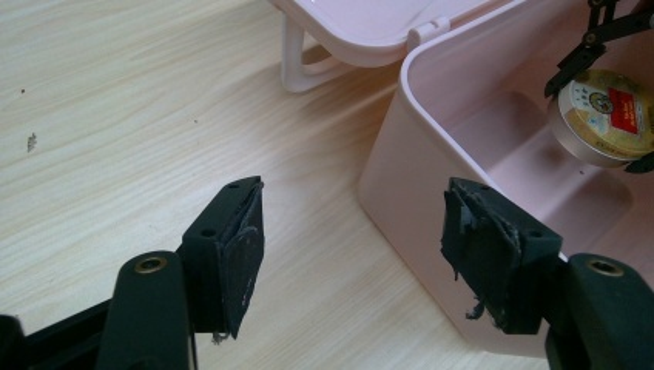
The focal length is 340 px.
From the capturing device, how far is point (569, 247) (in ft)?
0.837

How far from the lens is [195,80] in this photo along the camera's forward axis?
0.285m

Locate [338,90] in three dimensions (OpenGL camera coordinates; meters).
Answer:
(0.010, 0.085, -0.298)

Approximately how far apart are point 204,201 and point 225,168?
30 mm

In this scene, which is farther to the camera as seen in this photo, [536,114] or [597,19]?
[536,114]

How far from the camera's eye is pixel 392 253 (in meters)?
0.241

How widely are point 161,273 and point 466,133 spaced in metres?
0.280

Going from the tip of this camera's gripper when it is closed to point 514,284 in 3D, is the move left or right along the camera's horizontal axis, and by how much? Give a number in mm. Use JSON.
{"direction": "right", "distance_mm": 30}

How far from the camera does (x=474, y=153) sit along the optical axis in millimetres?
283

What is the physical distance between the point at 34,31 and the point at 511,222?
390 mm

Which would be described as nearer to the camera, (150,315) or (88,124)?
(150,315)

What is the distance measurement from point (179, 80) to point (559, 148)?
336 millimetres

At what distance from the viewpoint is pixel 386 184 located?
0.648 ft

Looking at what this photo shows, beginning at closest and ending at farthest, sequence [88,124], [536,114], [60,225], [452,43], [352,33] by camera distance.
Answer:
[452,43] < [352,33] < [60,225] < [88,124] < [536,114]

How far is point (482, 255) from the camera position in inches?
3.18

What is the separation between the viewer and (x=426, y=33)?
5.98 inches

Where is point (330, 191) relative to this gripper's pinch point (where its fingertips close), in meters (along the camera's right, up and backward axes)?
(-0.006, 0.002, -0.143)

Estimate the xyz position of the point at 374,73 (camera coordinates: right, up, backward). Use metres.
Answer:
(0.044, 0.104, -0.311)

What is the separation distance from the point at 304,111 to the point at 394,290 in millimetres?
159

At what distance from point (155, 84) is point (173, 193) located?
0.340 ft

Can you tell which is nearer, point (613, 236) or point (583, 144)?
point (583, 144)

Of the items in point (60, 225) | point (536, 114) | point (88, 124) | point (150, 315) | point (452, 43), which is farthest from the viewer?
point (536, 114)

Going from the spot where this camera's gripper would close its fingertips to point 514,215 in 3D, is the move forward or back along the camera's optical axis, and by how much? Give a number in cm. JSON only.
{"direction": "back", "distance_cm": 3.6}

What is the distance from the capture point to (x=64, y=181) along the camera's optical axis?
0.236 m

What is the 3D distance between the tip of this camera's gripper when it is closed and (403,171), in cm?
6.9

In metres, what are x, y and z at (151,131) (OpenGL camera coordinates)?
(-0.136, 0.042, -0.260)

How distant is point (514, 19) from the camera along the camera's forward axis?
188 millimetres
